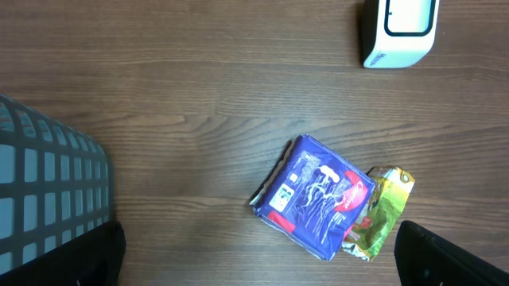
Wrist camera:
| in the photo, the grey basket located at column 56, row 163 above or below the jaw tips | above |
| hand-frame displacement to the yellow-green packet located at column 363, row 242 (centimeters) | 14.3 to the right, 19.7 down, 17.9 forward |
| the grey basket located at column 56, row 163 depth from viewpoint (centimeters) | 23.1 |
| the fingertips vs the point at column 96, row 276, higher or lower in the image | higher |
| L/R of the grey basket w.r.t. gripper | left |
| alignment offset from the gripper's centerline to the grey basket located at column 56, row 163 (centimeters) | 18.0 to the left, 4.5 down |
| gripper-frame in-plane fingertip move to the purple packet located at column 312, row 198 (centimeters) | 7.4 to the right, 14.0 down |
